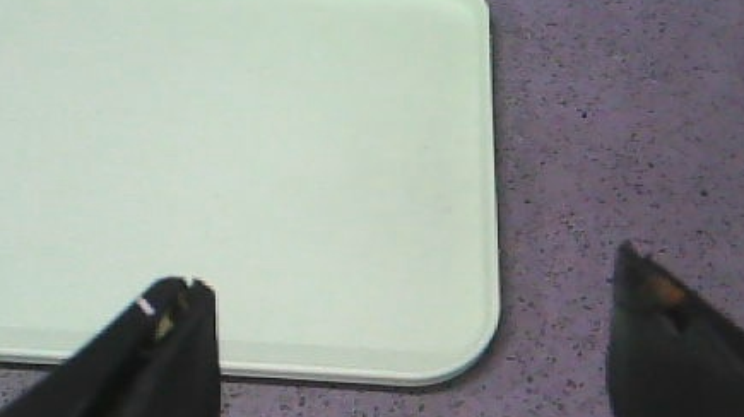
Tell the distance of the fingers tips to the tray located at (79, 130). I need it in mm. Don't use digits.
Answer: Three hundred thirty-nine millimetres
